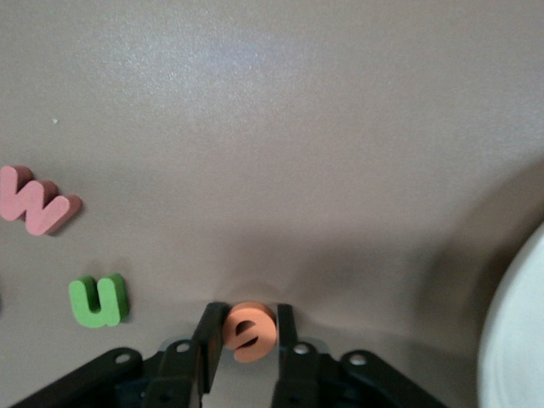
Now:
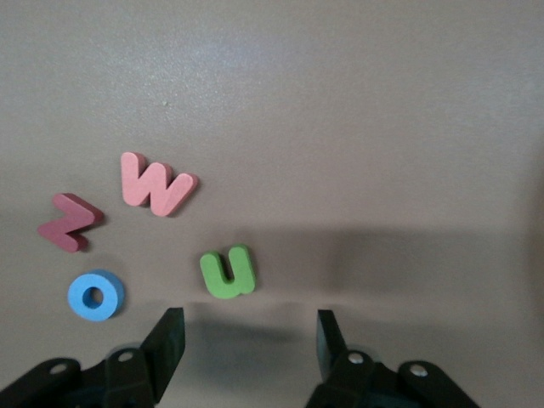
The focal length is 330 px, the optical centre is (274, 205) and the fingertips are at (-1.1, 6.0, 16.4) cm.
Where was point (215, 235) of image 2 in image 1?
[93, 259]
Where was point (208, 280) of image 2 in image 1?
[75, 307]
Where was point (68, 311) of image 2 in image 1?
out of view
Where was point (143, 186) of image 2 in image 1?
[19, 203]
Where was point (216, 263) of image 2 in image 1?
[84, 290]
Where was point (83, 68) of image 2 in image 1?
out of view
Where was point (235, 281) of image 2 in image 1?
[101, 312]
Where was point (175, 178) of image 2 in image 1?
[52, 200]
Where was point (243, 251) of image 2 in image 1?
[112, 283]
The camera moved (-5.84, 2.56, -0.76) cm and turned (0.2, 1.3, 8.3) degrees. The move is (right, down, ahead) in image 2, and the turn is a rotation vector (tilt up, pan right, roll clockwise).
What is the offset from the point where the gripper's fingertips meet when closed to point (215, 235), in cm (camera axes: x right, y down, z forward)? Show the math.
Match in image 1: (93, 259)
Lens distortion: small
With the camera's turn undone = (93, 259) rotated by (-0.2, -1.3, -8.3) degrees = (93, 287)
Disparity in x = 93 − 215 = -122 px
Pixels from centre = 93 − 274 = -181 px
Depth = (focal length × move right − pixels from centre × move ahead) ÷ disparity = (330 × (-5.84) − (-181) × (-0.76)) ÷ (-122) = (-1927.2 − 137.56) ÷ (-122) = -2064.76 ÷ (-122) = 16.9 cm
Right of the camera = (x − centre x) × depth ÷ focal length = (215 − 274) × 16.9 ÷ 330 = -3.0 cm
Down from the camera = (y − centre y) × depth ÷ focal length = (235 − 205) × 16.9 ÷ 330 = 1.5 cm
Offset = (right, down, depth) − fingertips = (-3.0, 1.5, 16.9) − (-1.1, 6.0, 16.4) = (-1.9, -4.5, 0.5) cm
Between the fingers? no
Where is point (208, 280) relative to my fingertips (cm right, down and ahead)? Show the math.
Match in image 1: (75, 307)
Lens distortion: small
With the camera's turn undone = (75, 307) rotated by (-0.2, -1.3, -8.3) degrees = (82, 338)
Disparity in x = 82 − 208 = -126 px
Pixels from centre = 82 − 274 = -192 px
Depth = (focal length × move right − pixels from centre × move ahead) ÷ disparity = (330 × (-5.84) − (-192) × (-0.76)) ÷ (-126) = (-1927.2 − 145.92) ÷ (-126) = -2073.12 ÷ (-126) = 16.5 cm
Right of the camera = (x − centre x) × depth ÷ focal length = (208 − 274) × 16.5 ÷ 330 = -3.3 cm
Down from the camera = (y − centre y) × depth ÷ focal length = (280 − 205) × 16.5 ÷ 330 = 3.8 cm
Offset = (right, down, depth) − fingertips = (-3.3, 3.8, 16.5) − (-1.1, 6.0, 16.4) = (-2.2, -2.2, 0.1) cm
Between the fingers? no
